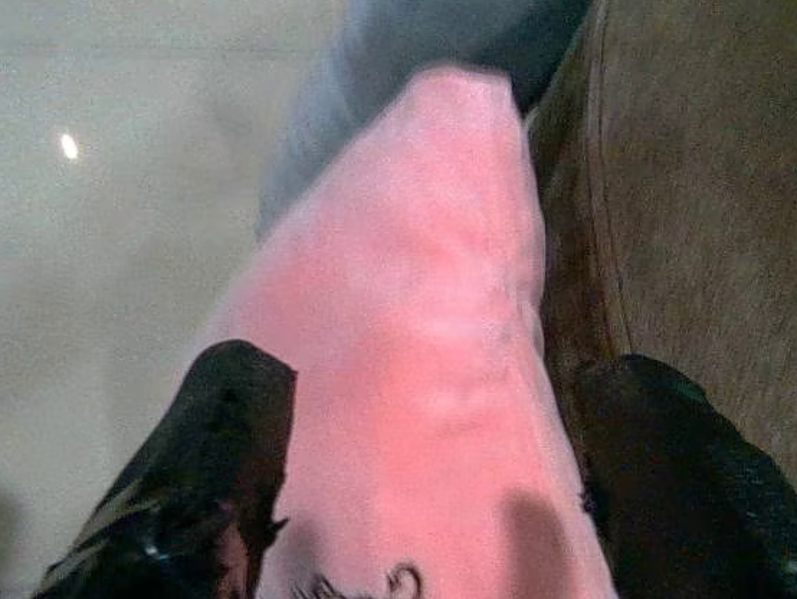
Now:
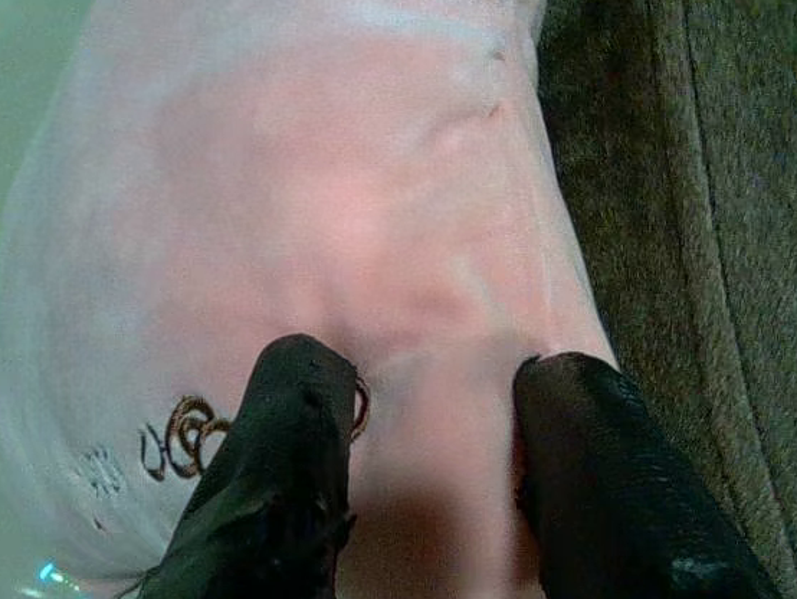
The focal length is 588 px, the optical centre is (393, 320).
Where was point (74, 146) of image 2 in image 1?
hidden
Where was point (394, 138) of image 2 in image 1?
[453, 390]
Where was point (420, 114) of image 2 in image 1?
[468, 374]
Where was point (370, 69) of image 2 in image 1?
[436, 346]
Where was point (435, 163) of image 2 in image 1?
[478, 404]
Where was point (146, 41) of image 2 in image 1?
[295, 312]
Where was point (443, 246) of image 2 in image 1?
[485, 458]
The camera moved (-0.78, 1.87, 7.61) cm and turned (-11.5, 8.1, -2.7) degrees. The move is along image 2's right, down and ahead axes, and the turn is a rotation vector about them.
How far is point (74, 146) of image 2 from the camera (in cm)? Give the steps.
Match in image 1: hidden, so can't triangulate
Estimated depth ~ 16.0 cm
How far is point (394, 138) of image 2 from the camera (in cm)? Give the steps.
Match in image 1: (453, 390)
Lens distortion: small
Without the rotation = (453, 390) rotated by (11.5, -8.1, 2.7) degrees = (369, 272)
Shift in y = 272 - 138 = 134 px
Pixels from centre = 272 - 320 = -48 px
Depth = (focal length * move down - pixels from centre * move ahead) / shift = (588 * 1.87 - (-48) * 7.61) / 134 = (1099.56 - (-365.28)) / 134 = 1464.84 / 134 = 10.9 cm
